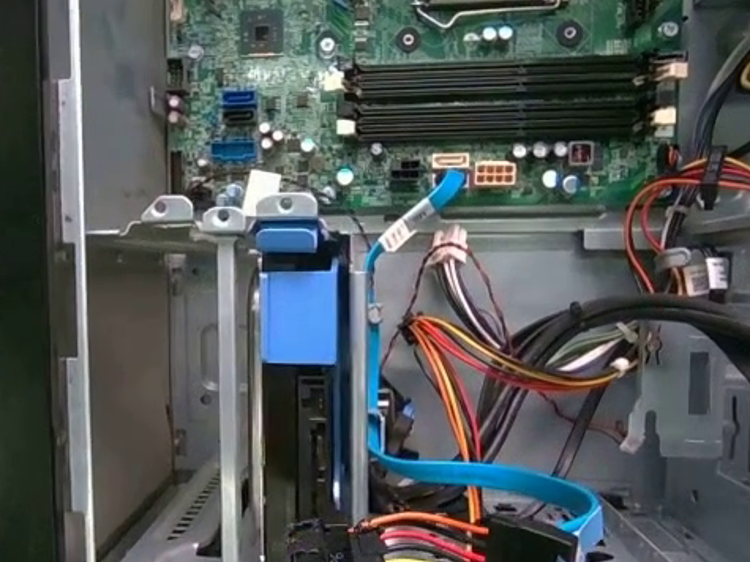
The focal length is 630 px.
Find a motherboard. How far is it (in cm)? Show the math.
Pixel: (356, 67)
Endpoints: (169, 74), (686, 74)
Size in pixels = 686 - 169 = 517 px
Actual size ≈ 23.8 cm
Depth = focal length * actual size / size in pixels = 630 * 23.8 / 517 = 29.0 cm
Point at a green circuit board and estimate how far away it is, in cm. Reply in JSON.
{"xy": [247, 11], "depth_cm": 30.9}
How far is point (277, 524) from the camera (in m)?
0.186
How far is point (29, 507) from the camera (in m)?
0.173
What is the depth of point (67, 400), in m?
0.176
